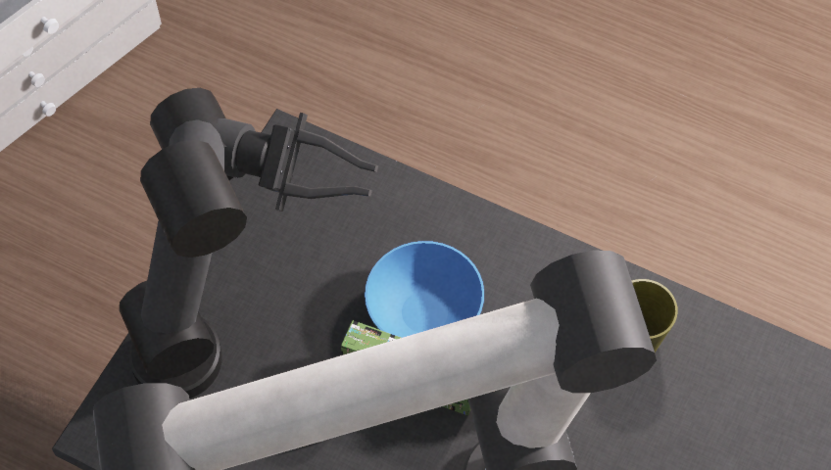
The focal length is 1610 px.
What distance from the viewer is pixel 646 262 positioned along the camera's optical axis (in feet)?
9.974

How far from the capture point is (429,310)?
227.8 cm

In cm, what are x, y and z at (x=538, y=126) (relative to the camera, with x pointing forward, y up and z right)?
(319.0, 21.5, 24.4)

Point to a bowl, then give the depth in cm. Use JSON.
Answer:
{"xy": [422, 289], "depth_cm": 229.4}

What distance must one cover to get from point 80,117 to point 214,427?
1.596m

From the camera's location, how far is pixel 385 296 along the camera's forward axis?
2.275 meters

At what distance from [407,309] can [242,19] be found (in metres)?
1.232

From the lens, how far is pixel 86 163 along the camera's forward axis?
316.0 cm

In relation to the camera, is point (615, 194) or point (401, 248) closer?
point (401, 248)

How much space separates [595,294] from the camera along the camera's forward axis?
1.699m

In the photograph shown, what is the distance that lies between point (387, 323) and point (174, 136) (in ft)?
1.347

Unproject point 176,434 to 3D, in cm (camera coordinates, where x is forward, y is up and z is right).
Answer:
(175.1, -21.7, -26.0)

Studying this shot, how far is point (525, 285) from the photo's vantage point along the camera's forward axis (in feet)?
7.548

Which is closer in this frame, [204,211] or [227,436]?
[227,436]

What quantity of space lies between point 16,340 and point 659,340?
1.339m

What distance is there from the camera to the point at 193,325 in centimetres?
211.5

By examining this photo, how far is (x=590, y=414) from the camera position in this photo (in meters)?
2.204

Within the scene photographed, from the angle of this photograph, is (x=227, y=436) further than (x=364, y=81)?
No
